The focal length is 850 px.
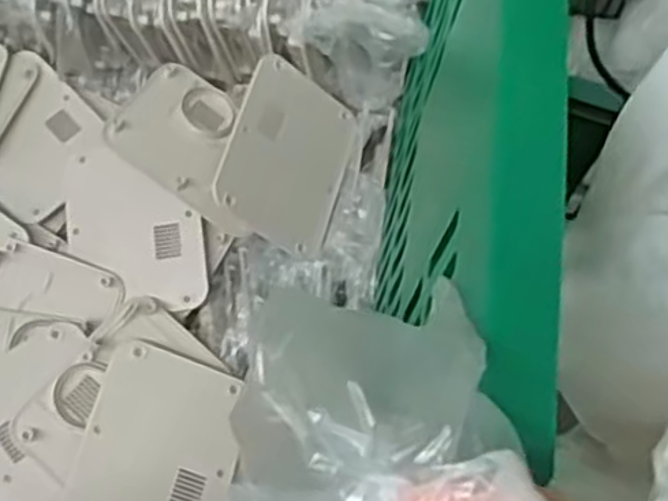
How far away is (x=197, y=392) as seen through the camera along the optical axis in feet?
1.75

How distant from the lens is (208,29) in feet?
1.97

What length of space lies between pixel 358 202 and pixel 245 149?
0.09 metres

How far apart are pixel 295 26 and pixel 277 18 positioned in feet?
0.04

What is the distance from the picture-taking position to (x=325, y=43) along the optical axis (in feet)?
1.90

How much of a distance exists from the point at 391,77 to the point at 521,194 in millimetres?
376

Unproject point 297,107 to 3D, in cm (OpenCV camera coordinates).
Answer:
(-2.8, -10.3, 61.1)

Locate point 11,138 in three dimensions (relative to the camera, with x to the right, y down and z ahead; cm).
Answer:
(-23.8, -8.3, 60.1)

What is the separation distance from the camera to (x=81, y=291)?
56.3 cm

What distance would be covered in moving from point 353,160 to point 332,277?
0.10m

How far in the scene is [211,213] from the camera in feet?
1.85

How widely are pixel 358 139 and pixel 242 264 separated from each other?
13.1cm

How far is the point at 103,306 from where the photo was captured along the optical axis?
1.850 ft

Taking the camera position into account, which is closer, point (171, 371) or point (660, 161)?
point (660, 161)

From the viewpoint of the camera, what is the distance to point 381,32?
532 mm

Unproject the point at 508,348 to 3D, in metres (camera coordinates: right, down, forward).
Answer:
(0.049, 0.028, 0.250)

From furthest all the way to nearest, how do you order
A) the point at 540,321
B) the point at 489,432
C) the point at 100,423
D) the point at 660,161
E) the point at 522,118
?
1. the point at 100,423
2. the point at 660,161
3. the point at 522,118
4. the point at 540,321
5. the point at 489,432

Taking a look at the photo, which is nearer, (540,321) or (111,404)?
(540,321)

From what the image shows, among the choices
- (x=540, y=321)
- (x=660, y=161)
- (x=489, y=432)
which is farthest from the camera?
(x=660, y=161)

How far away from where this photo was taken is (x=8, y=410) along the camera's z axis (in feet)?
1.64

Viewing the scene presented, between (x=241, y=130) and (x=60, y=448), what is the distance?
23.8cm

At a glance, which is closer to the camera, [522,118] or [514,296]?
[514,296]

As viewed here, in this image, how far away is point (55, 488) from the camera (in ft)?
1.63
